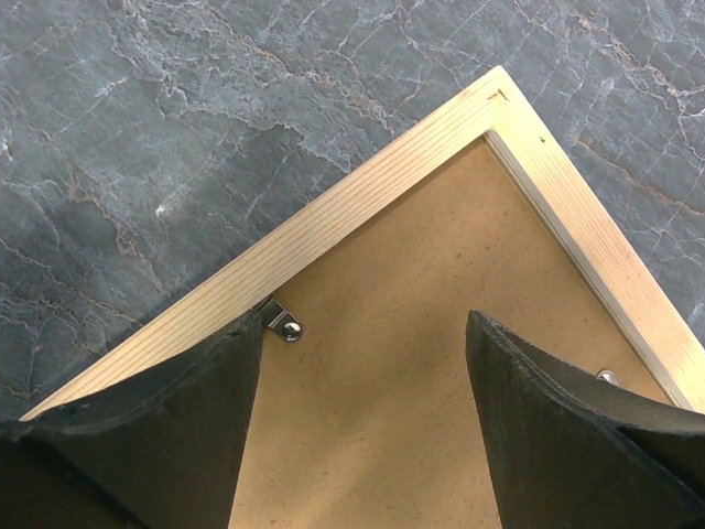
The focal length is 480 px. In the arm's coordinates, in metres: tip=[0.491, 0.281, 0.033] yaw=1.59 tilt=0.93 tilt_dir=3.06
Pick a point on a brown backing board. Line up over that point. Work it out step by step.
Brown backing board: at (364, 457)
Where the gripper would land: (356, 316)
Gap right in the picture ~ 0.002 m
Gap up in the picture ~ -0.051 m
Picture right, in the arm's axes = (cos(yaw), sin(yaw)) = (cos(1.59), sin(1.59)) = (-0.019, 1.000)
Picture up, in the arm's axes = (-sin(yaw), cos(yaw)) = (-1.000, -0.019)
Move = gap right * picture right + gap up * picture up = 0.002 * (-0.019, 1.000) + (-0.051) * (-1.000, -0.019) = (0.051, 0.003) m
Goal = tip + move = (0.491, 0.281) + (0.051, 0.003) = (0.542, 0.284) m
Length of the move = sqrt(0.051**2 + 0.003**2) = 0.051 m
Lined up before moving (within 0.02 m)? 0.051 >= 0.02, so no
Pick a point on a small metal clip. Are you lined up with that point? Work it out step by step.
Small metal clip: at (280, 320)
Where the gripper would land: (356, 316)
Gap right in the picture ~ -0.027 m
Gap up in the picture ~ -0.001 m
Picture right, in the arm's axes = (cos(yaw), sin(yaw)) = (cos(1.59), sin(1.59)) = (-0.019, 1.000)
Picture up, in the arm's axes = (-sin(yaw), cos(yaw)) = (-1.000, -0.019)
Move = gap right * picture right + gap up * picture up = -0.027 * (-0.019, 1.000) + (-0.001) * (-1.000, -0.019) = (0.002, -0.027) m
Goal = tip + move = (0.491, 0.281) + (0.002, -0.027) = (0.493, 0.254) m
Length of the move = sqrt(0.002**2 + (-0.027)**2) = 0.027 m
Lined up (within 0.02 m)? 0.027 >= 0.02, so no
